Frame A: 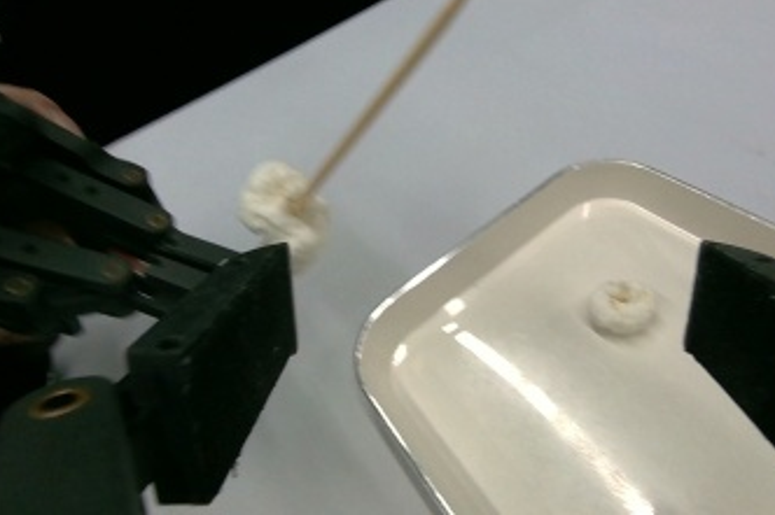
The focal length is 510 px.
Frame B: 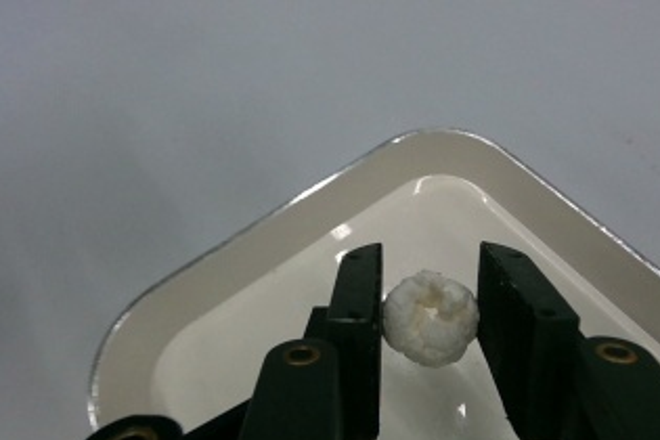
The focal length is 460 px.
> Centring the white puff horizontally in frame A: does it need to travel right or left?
left
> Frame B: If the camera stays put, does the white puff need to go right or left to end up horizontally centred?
left
